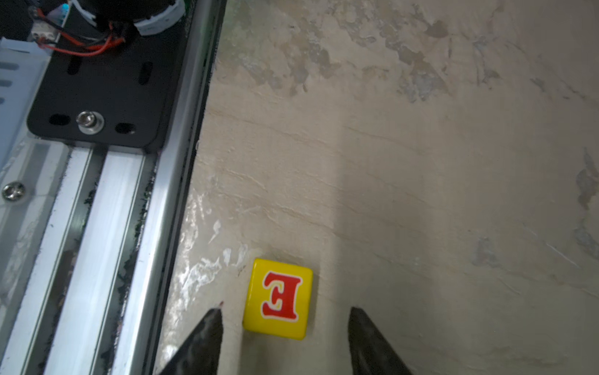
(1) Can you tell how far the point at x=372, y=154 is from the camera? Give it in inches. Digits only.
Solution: 6.2
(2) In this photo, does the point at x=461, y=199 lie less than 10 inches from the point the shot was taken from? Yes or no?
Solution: Yes
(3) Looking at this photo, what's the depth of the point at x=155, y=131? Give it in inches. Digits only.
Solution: 5.3
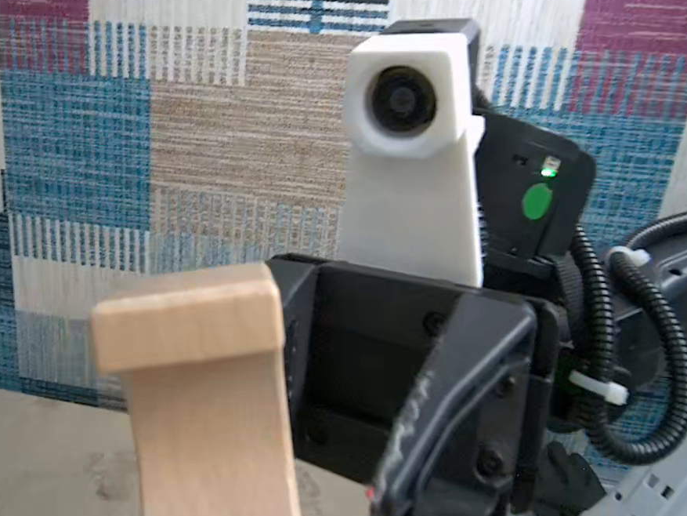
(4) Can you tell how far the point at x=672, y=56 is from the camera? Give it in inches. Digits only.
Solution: 25.2
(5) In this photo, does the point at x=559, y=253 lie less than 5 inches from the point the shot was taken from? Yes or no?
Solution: No
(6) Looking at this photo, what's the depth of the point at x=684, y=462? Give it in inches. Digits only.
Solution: 16.9
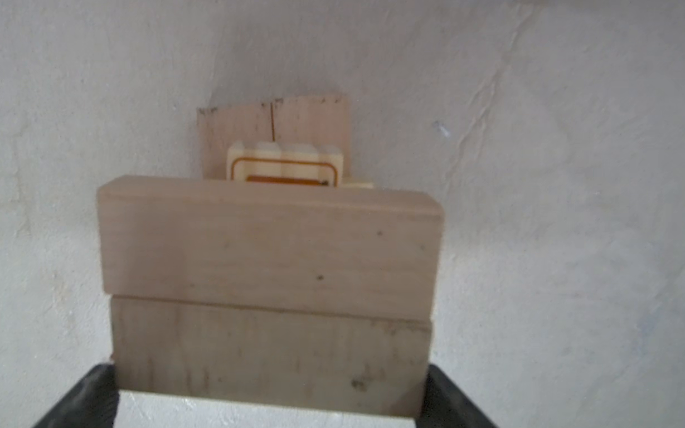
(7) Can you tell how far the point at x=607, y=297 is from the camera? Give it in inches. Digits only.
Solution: 6.5
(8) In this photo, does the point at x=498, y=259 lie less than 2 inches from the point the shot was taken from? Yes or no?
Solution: No
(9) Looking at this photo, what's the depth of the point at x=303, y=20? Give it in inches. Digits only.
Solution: 4.9
